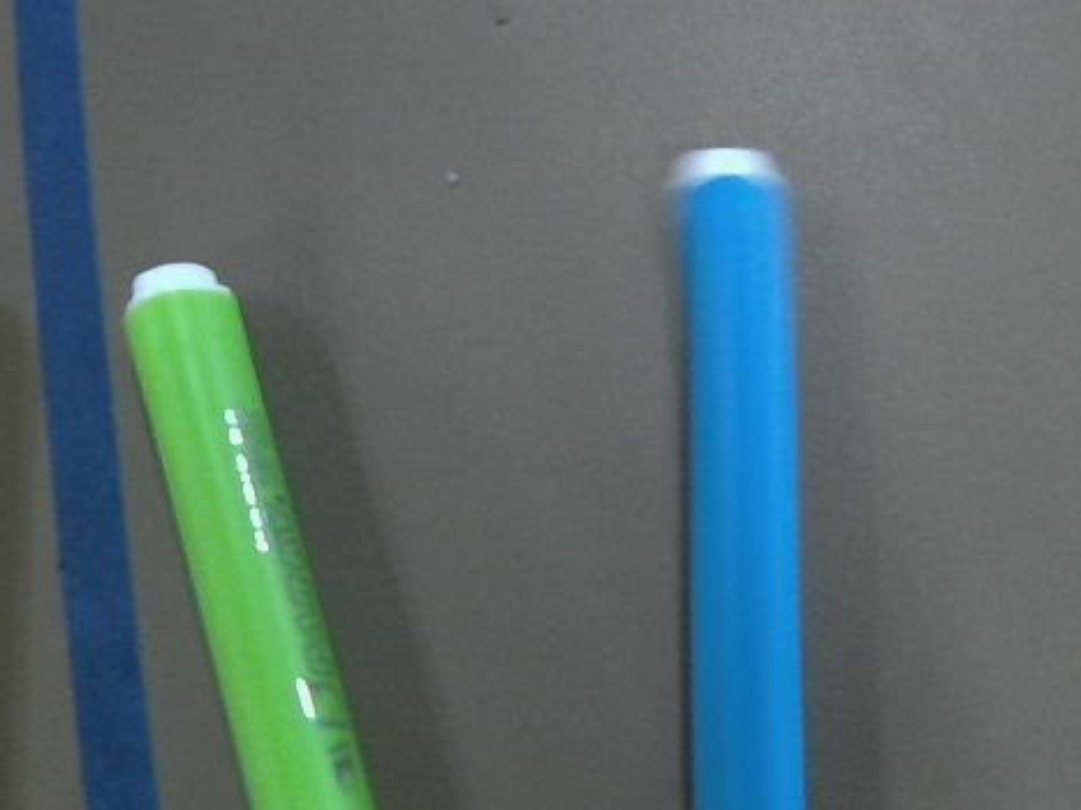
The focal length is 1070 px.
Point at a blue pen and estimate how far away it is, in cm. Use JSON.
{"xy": [732, 197], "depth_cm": 15.4}
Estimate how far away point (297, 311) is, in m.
0.17
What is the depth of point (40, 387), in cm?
16.5
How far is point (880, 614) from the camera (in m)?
0.16
